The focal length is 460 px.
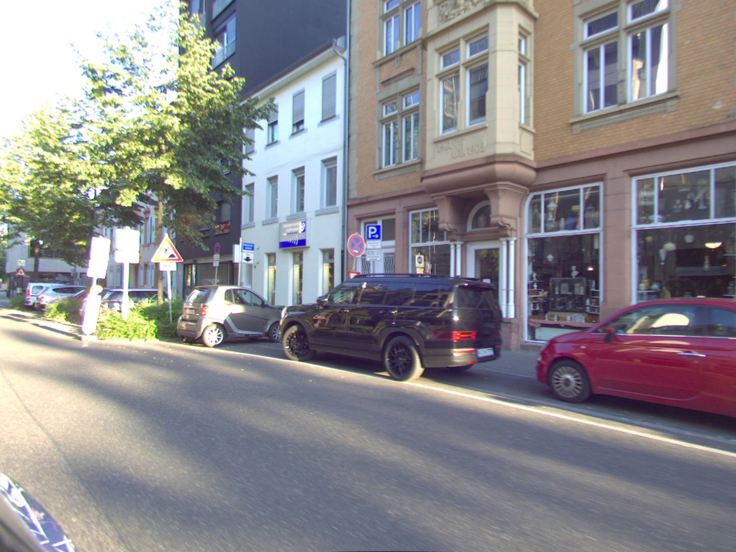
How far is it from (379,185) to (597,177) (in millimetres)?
7181

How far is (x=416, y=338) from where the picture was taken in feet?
23.8

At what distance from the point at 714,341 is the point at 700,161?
17.0 feet

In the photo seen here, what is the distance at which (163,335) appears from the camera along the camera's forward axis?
13.6 m

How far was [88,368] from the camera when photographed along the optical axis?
8.42m

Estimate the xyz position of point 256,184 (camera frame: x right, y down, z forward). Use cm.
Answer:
(-525, -423, 2196)

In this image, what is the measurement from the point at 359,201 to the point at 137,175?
23.8 feet

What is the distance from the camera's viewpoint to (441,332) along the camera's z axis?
702 cm

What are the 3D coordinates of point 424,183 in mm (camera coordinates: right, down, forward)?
(1494, -2377, 12033)

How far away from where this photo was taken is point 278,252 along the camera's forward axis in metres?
20.2

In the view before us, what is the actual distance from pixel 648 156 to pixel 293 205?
13.8 m

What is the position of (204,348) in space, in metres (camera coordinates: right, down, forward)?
(-4.03, 1.76, 11.57)

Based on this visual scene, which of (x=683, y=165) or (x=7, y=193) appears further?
(x=7, y=193)

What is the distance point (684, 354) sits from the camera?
5204 mm

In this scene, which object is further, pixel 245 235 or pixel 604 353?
pixel 245 235

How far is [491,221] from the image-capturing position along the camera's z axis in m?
12.3

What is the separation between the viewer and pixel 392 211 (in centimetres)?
1492

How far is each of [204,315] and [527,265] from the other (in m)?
8.15

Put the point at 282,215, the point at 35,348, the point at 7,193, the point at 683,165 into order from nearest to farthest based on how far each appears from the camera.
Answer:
the point at 683,165 < the point at 35,348 < the point at 282,215 < the point at 7,193

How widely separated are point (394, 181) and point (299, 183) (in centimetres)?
652

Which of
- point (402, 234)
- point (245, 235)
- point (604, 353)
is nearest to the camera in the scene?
point (604, 353)

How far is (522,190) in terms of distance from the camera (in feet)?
36.4

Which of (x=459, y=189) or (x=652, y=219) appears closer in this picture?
(x=652, y=219)
